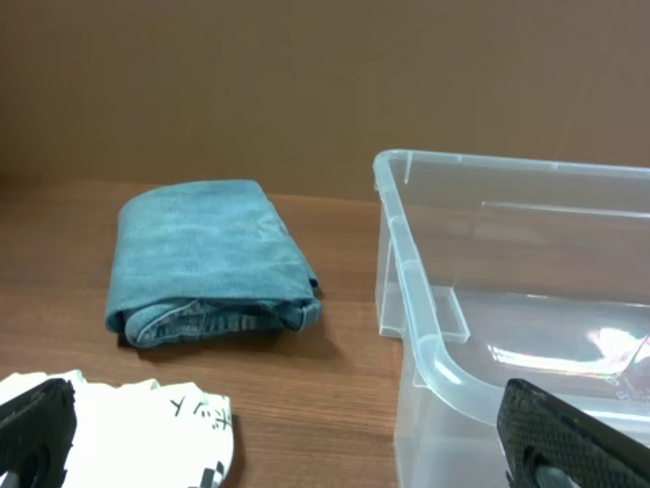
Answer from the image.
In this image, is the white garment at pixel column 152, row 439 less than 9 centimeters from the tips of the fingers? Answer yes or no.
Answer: no
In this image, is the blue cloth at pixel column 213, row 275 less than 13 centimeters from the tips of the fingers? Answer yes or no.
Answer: no
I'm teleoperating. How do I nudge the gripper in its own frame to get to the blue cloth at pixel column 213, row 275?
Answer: left: 6.2 centimeters, down: 10.5 centimeters, forward: 23.6 centimeters
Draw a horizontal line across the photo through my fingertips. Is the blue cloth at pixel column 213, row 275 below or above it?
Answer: above
